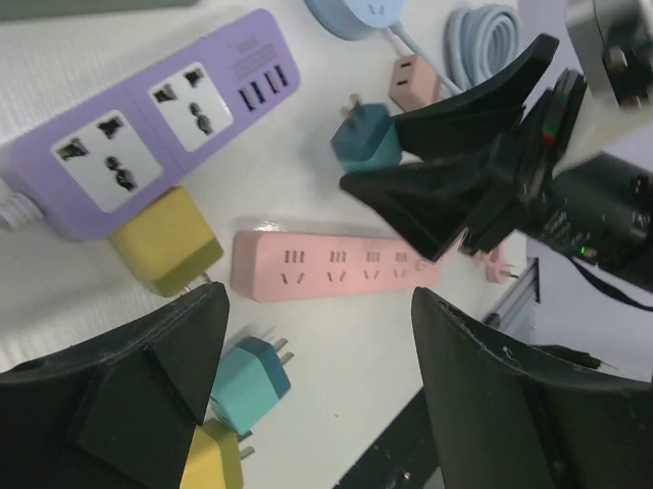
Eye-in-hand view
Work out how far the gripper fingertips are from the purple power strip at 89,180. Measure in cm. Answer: 10.8
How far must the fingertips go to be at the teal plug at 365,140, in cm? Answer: 12.1
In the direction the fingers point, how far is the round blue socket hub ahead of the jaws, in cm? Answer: 23.0
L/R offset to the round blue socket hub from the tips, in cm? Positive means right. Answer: 1.6
